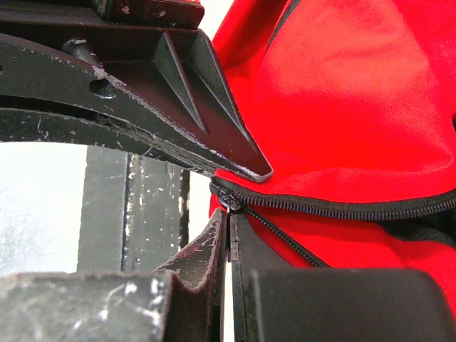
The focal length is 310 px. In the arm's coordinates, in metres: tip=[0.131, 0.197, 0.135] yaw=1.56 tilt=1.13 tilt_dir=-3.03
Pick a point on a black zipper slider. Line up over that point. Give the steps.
Black zipper slider: at (229, 202)
Spot straight below the gripper: (271, 231)
Error right in the image ≈ 0.003 m
Error up in the image ≈ 0.003 m
Image right, in the arm's axes = (cos(yaw), sin(yaw)) = (cos(1.56), sin(1.56)) = (0.011, 1.000)
Image up, in the arm's axes = (-sin(yaw), cos(yaw)) = (-1.000, 0.011)
Move = error right × image right + error up × image up = 0.003 × (0.011, 1.000) + 0.003 × (-1.000, 0.011) = (-0.003, 0.003) m
New position = tip + move = (0.131, 0.197) + (-0.003, 0.003) = (0.128, 0.200) m
Length of the move = √((-0.003)² + 0.003²) = 0.004 m
Lined up before the move (within 0.02 m)? 0.004 < 0.02, so yes
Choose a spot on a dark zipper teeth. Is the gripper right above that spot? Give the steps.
Dark zipper teeth: at (271, 227)
Spot straight below the gripper: (271, 231)
Error right in the image ≈ 0.020 m
Error up in the image ≈ -0.007 m
Image right, in the arm's axes = (cos(yaw), sin(yaw)) = (cos(1.56), sin(1.56)) = (0.011, 1.000)
Image up, in the arm's axes = (-sin(yaw), cos(yaw)) = (-1.000, 0.011)
Move = error right × image right + error up × image up = 0.020 × (0.011, 1.000) + (-0.007) × (-1.000, 0.011) = (0.007, 0.020) m
New position = tip + move = (0.131, 0.197) + (0.007, 0.020) = (0.138, 0.217) m
Length of the move = √(0.007² + 0.020²) = 0.021 m
Lined up (within 0.02 m)? 0.021 ≥ 0.02, so no
